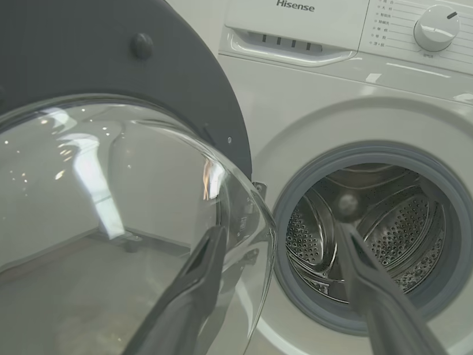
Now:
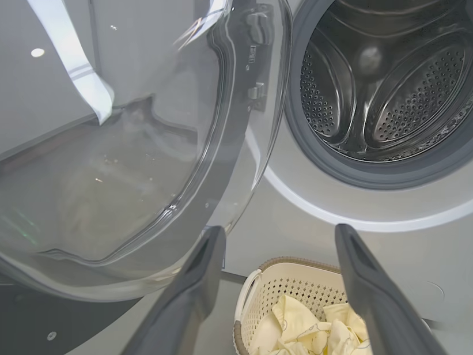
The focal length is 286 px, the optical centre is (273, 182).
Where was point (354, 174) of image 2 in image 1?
[337, 321]
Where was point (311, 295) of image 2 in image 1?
out of view
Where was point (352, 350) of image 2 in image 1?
out of view
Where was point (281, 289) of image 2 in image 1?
out of view
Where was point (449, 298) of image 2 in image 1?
out of view
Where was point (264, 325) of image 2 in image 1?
out of view
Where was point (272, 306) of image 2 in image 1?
out of view
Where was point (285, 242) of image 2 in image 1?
out of view
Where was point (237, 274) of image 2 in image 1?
out of view
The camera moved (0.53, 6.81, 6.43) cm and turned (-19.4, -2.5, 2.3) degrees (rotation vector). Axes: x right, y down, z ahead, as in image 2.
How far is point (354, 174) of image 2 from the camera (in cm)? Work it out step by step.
Match in image 1: (337, 321)
Lens distortion: small
With the camera's turn undone = (337, 321) rotated by (19.4, 2.5, -2.3) degrees = (347, 213)
Parallax in y = 213 − 174 = 39 px
Pixels from centre = 213 − 182 = 31 px
Depth = (focal length × move down − pixels from centre × move ahead) ÷ parallax = (286 × 6.81 − 31 × 6.43) ÷ 39 = (1947.66 − 199.33) ÷ 39 = 1748.33 ÷ 39 = 44.8 cm
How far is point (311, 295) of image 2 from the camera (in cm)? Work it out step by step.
Match in image 1: out of view, so can't triangulate
Depth by eye ≈ 52.8 cm
